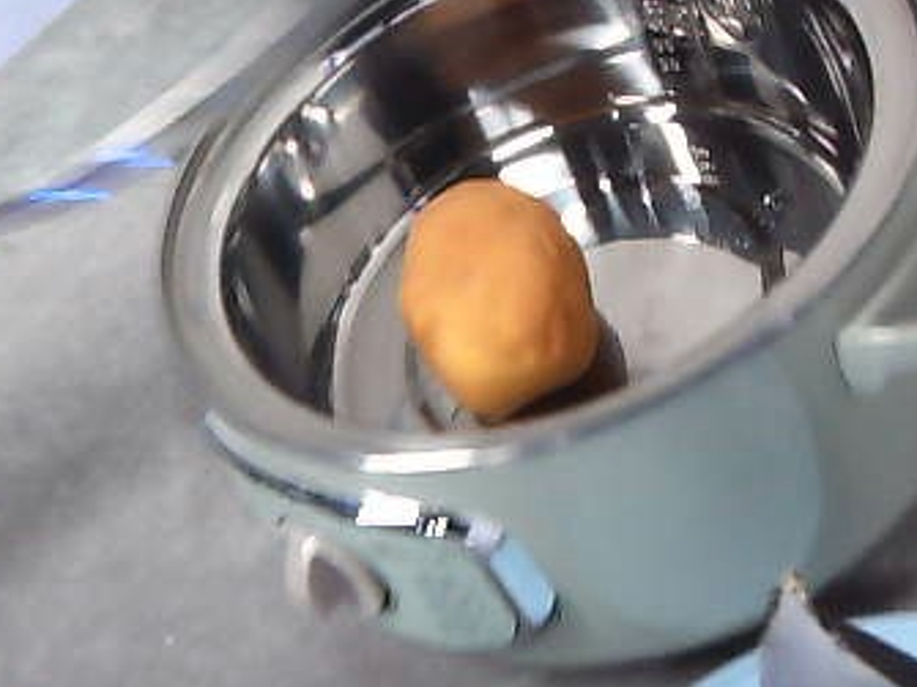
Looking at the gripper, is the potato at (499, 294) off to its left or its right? right
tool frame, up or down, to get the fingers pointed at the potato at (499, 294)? down
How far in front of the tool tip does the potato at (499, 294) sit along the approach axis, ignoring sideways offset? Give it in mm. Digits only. 247
